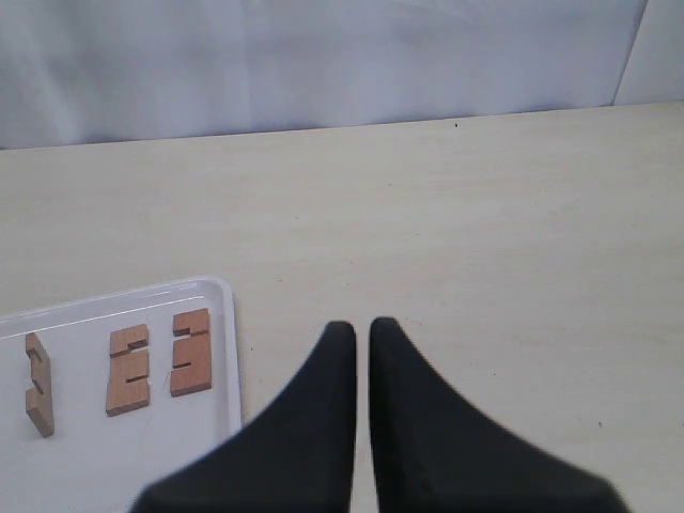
<question>What distance is the spot at (519, 254) from the camera at?</question>
<answer>448mm.</answer>
<question>between the spot at (126, 452) and the spot at (88, 29) which is further from camera</question>
<answer>The spot at (88, 29).</answer>
<question>Estimate the camera's range to the spot at (677, 343).</question>
<answer>355mm.</answer>
<question>Need depth of the spot at (259, 50) from the camera.</question>
<answer>608mm.</answer>
